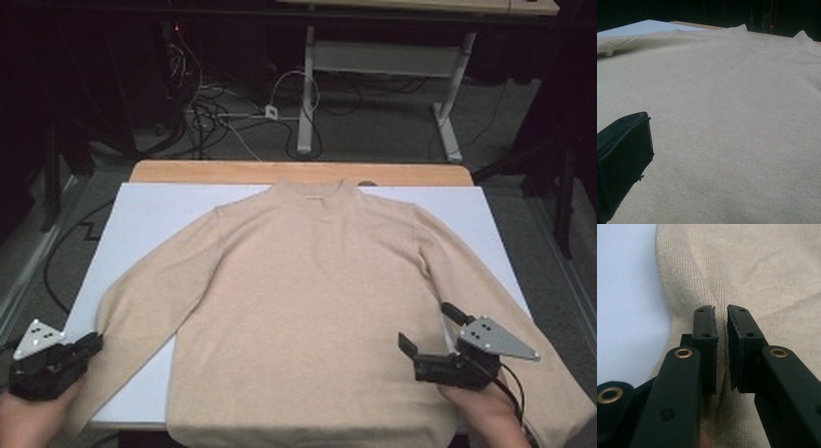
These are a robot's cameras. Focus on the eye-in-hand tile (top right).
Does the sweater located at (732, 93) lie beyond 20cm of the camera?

yes

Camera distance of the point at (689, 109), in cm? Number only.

22.7

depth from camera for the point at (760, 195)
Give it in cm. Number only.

13.3

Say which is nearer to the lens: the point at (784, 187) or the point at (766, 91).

point at (784, 187)

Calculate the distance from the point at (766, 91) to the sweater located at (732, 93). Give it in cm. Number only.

4.2

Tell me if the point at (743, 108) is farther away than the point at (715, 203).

yes

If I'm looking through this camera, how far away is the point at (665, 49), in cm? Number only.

39.2

